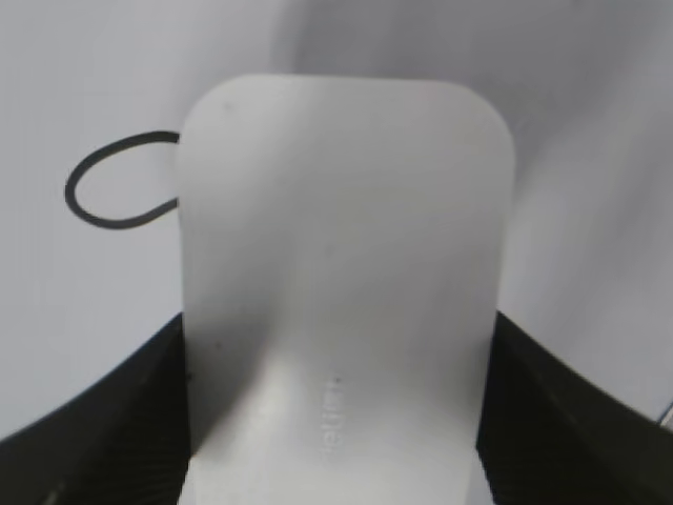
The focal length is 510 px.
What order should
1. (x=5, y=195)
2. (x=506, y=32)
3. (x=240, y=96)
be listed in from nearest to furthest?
(x=240, y=96)
(x=506, y=32)
(x=5, y=195)

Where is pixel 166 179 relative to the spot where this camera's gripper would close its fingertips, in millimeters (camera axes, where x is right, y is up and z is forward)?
(-56, 43, 51)

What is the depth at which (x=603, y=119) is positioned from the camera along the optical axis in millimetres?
158

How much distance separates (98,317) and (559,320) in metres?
0.17

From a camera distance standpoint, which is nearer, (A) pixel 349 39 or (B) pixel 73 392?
(A) pixel 349 39

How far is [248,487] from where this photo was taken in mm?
109

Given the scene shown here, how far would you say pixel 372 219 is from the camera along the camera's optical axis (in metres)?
0.10

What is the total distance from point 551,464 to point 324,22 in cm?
12.9

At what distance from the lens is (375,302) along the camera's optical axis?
100 millimetres

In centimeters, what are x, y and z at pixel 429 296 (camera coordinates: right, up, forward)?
(1.7, -1.2, 9.9)

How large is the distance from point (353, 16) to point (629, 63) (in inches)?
3.24

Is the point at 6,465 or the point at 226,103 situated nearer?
the point at 6,465

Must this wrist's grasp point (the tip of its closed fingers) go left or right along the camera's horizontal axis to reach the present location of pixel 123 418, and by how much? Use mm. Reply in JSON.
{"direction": "left", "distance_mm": 30}

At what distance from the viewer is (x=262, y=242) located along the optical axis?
98 millimetres

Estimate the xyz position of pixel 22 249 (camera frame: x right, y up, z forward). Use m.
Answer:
(-0.112, -0.006, 0.184)

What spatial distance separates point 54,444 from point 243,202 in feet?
0.16

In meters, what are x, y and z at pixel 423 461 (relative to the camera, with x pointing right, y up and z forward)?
(0.018, -0.048, 0.108)

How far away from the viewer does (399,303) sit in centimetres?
10.0

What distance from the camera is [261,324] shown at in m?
0.10

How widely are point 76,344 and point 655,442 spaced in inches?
7.43

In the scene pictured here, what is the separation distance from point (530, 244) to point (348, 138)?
0.10 metres

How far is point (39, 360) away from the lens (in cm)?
19.8

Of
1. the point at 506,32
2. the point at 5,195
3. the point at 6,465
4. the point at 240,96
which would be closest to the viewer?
the point at 6,465

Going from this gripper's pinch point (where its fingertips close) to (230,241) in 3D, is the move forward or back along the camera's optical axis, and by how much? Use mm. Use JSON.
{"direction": "back", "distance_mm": 22}

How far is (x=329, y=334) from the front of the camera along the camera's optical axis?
102mm

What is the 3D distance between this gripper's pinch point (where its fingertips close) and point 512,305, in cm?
8.4

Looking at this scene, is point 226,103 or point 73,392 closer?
point 226,103
